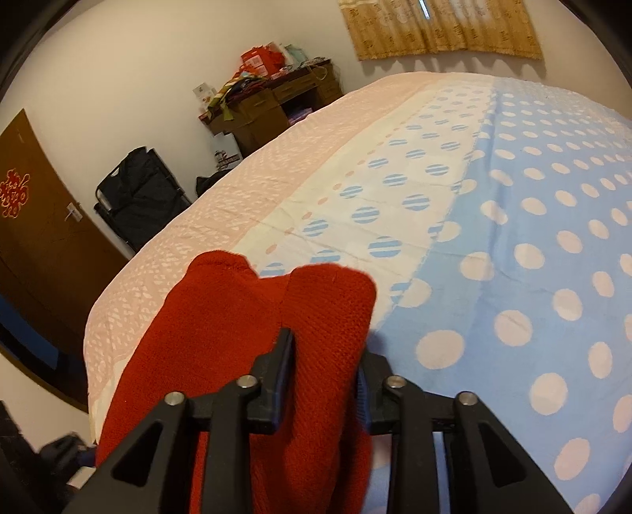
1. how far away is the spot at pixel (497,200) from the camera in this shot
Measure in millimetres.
Maybe 189 mm.
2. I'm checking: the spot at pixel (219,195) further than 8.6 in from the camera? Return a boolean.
true
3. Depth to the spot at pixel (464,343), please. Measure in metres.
It's 0.126 m away.
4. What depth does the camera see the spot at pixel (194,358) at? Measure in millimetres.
Roughly 136 mm from the viewpoint.
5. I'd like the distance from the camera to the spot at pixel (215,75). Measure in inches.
Roughly 56.8 in from the viewpoint.
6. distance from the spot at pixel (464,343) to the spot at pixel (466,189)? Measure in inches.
That's roughly 6.9 in.
